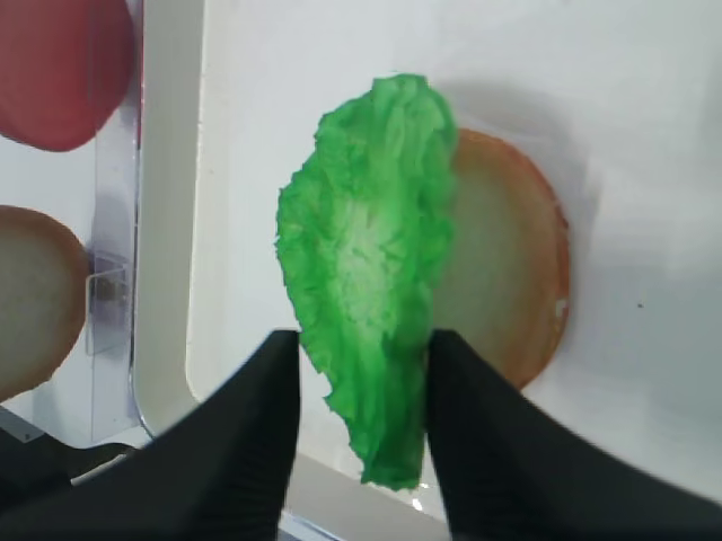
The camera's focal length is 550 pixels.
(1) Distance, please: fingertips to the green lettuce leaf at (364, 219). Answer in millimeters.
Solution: The green lettuce leaf at (364, 219) is 34 millimeters away.
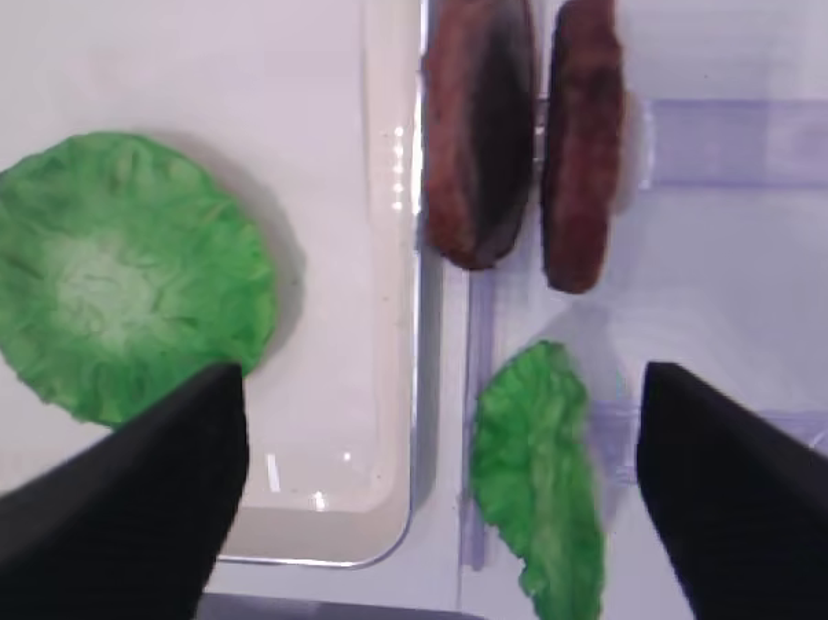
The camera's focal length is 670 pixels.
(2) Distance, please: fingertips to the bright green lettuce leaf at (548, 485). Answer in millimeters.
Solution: The bright green lettuce leaf at (548, 485) is 120 millimeters away.
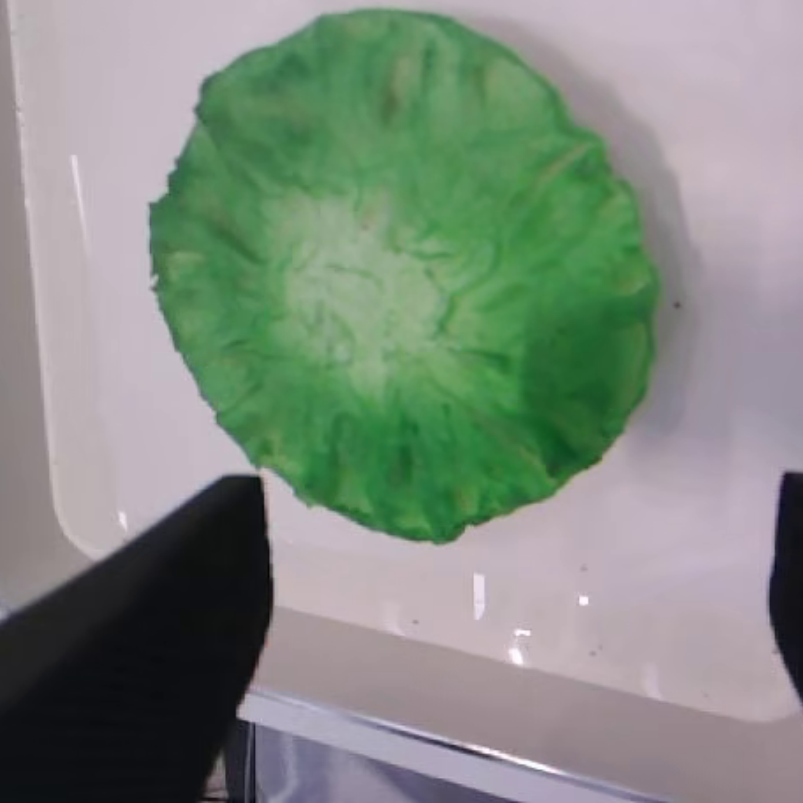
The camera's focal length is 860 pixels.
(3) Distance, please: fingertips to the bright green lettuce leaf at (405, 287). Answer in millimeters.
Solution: The bright green lettuce leaf at (405, 287) is 88 millimeters away.
